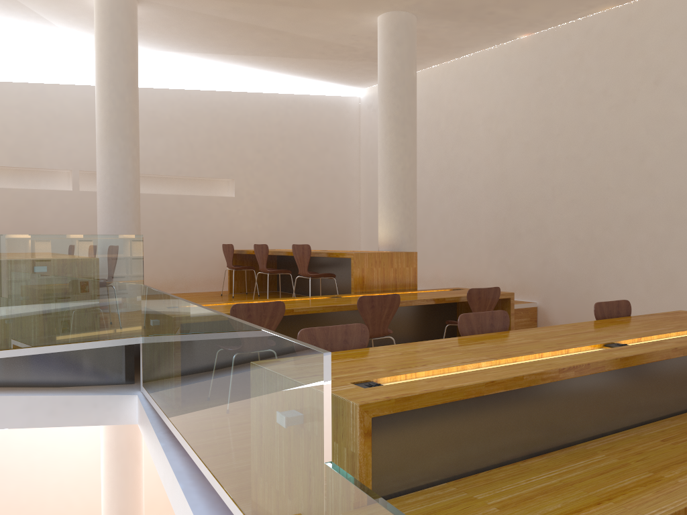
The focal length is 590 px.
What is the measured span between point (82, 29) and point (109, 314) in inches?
172

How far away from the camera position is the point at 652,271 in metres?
5.73

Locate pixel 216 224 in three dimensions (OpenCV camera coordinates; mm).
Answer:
(-1844, -482, 8628)

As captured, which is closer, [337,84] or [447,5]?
[447,5]

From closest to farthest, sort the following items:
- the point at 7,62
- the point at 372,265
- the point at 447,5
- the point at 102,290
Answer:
the point at 102,290 → the point at 372,265 → the point at 447,5 → the point at 7,62

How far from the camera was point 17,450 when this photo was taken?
7.32m

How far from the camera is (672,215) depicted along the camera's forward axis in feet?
18.2

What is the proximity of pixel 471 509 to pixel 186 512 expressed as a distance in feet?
6.04

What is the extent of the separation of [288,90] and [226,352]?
7434 millimetres

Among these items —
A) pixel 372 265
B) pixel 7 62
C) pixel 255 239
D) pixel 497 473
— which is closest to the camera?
pixel 497 473

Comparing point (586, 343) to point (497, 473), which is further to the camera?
point (586, 343)

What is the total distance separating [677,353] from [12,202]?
7252 mm

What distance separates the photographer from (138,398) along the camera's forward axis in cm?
442

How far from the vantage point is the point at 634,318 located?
12.1 feet

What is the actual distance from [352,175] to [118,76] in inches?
179

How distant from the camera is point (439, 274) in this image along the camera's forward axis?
8.33 metres

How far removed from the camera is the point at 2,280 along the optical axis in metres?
3.95

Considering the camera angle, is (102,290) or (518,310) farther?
(518,310)

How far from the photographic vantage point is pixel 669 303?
5.60 m

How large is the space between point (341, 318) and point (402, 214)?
61.3 inches

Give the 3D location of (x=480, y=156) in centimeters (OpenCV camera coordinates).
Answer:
(176, -129, 761)

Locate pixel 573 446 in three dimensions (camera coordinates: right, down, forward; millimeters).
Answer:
(892, 731, 2303)

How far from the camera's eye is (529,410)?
219 centimetres
